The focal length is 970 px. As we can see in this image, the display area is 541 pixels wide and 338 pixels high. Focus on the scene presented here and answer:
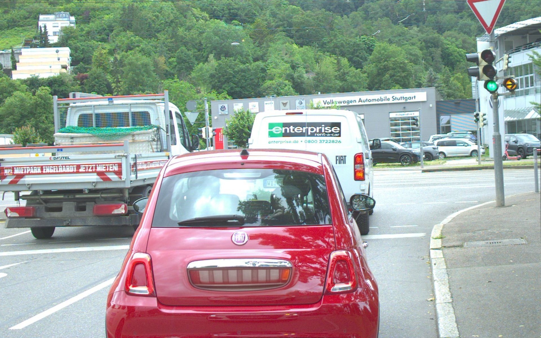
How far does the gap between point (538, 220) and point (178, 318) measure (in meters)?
11.1

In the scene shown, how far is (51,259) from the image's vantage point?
13.1 meters

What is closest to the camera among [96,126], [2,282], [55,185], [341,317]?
[341,317]

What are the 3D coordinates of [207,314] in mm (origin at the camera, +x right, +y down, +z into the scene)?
(-332, 800, 5210)

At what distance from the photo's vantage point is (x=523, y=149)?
203 ft

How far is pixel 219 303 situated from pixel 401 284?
548 centimetres

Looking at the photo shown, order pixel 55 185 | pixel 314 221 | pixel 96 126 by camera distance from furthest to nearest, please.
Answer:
pixel 96 126 → pixel 55 185 → pixel 314 221

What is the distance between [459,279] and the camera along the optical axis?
392 inches

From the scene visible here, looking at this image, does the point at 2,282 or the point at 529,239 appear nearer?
the point at 2,282

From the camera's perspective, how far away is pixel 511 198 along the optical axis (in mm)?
21288

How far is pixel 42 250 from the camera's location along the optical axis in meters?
14.5

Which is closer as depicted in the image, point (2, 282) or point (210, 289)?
point (210, 289)

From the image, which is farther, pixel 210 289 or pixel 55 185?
pixel 55 185

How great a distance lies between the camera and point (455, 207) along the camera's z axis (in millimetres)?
19879

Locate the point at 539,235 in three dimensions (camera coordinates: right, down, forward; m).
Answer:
(3.65, 0.93, 13.01)

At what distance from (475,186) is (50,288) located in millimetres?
17256

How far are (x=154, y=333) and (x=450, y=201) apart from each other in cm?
1683

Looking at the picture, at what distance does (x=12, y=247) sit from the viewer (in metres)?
15.0

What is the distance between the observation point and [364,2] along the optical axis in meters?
35.3

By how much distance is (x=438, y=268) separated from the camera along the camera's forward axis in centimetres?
1143

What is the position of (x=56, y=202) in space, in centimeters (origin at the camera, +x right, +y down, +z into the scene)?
(-334, 58, 1519)

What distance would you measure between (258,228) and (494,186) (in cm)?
1927

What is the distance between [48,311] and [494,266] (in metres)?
4.82
